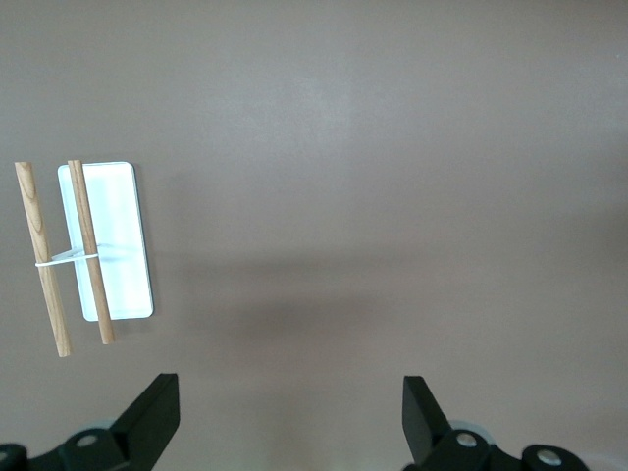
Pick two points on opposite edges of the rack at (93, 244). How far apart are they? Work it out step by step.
Physical size ~ 23.7 cm
Edge pixels: (72, 160), (110, 342)
Apparent size = sqrt((110 - 72)**2 + (342 - 160)**2) = 186 px
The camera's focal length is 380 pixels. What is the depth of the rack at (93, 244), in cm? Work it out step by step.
Distance from the camera = focal length * physical size / apparent size = 380 * 23.7 / 186 = 48.4 cm
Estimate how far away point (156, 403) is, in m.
0.129
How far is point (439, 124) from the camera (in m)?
0.563
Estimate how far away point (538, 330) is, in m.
0.632
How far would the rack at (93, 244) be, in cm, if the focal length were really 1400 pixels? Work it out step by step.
Distance from the camera = focal length * physical size / apparent size = 1400 * 23.7 / 186 = 178.4 cm
